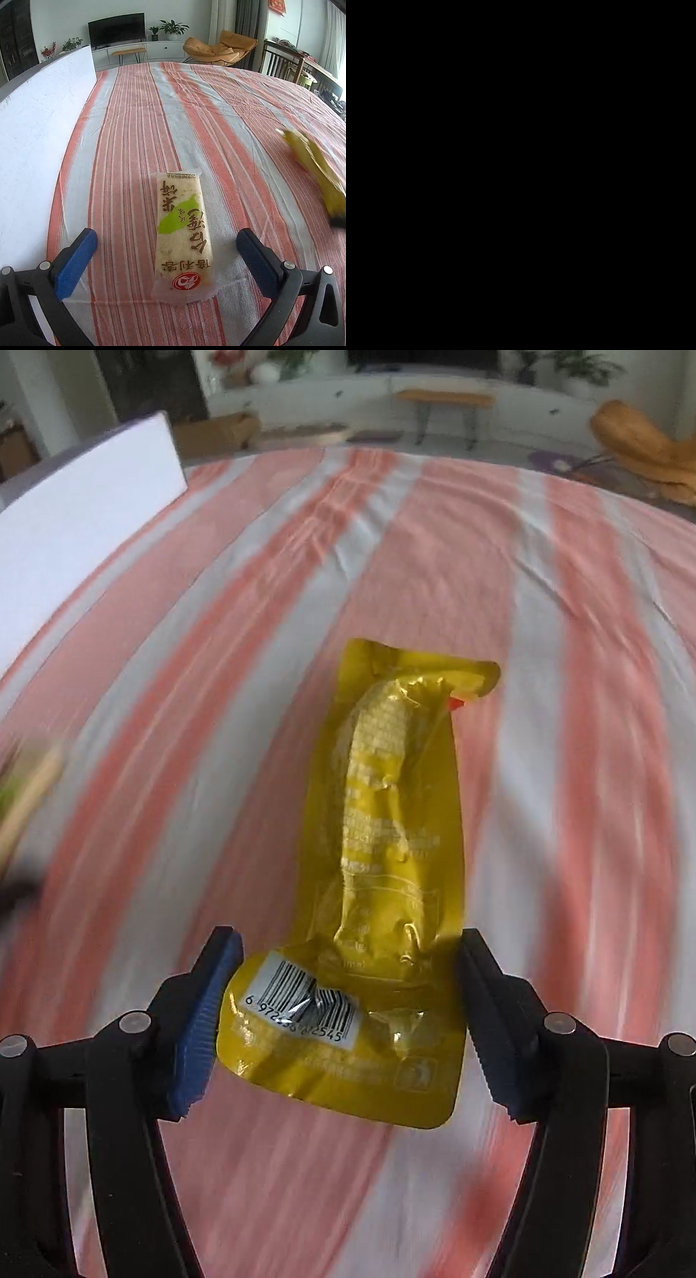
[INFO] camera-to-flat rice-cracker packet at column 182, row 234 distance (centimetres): 9.1
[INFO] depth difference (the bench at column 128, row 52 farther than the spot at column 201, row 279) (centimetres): 173.6
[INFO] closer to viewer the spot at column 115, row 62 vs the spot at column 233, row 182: spot at column 233, row 182
